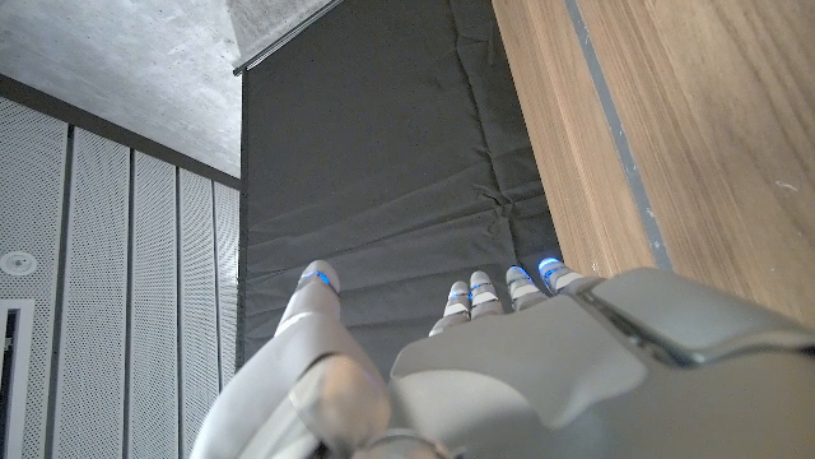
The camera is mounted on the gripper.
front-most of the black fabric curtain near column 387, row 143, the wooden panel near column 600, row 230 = wooden panel
